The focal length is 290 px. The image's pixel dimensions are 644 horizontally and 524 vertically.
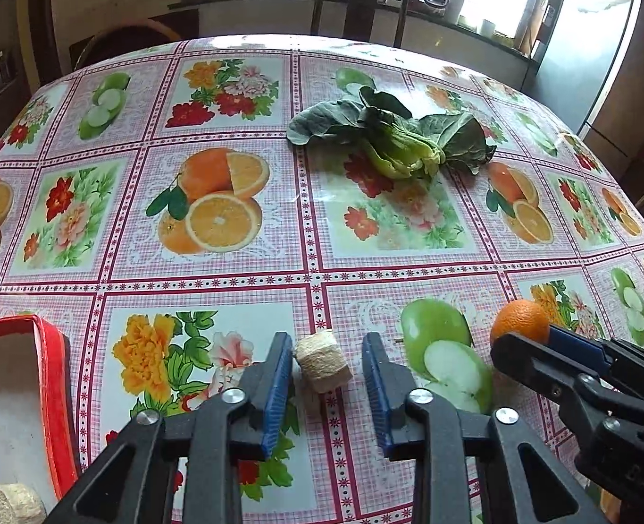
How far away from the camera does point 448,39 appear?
102.5 cm

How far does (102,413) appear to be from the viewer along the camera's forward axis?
0.096 m

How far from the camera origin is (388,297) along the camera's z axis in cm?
15.1

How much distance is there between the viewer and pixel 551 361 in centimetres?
8.6

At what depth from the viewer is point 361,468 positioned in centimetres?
10.1

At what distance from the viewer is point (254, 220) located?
0.555 feet

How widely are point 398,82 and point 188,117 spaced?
0.215 m

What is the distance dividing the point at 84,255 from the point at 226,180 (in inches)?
4.34

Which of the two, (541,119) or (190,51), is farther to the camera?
(541,119)

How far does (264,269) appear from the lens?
0.498 ft

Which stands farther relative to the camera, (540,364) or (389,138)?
(389,138)

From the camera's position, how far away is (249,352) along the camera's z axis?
0.415 feet

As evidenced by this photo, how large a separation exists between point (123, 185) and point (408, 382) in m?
0.215

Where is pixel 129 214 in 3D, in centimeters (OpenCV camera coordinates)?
(-12.9, -3.2, 16.1)

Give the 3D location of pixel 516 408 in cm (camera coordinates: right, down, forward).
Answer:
(10.7, 8.1, 11.9)

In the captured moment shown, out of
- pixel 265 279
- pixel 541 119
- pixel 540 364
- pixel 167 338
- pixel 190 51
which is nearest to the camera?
pixel 540 364

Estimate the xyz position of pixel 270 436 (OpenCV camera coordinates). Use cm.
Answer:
(-1.5, 5.0, 7.3)

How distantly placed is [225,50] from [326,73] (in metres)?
0.110

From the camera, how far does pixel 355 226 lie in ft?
0.575

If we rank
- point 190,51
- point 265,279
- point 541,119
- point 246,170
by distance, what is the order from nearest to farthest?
point 265,279 < point 246,170 < point 190,51 < point 541,119

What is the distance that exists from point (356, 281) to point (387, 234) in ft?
0.133

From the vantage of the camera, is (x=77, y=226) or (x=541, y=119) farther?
(x=541, y=119)

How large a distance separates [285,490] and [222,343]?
7.3cm
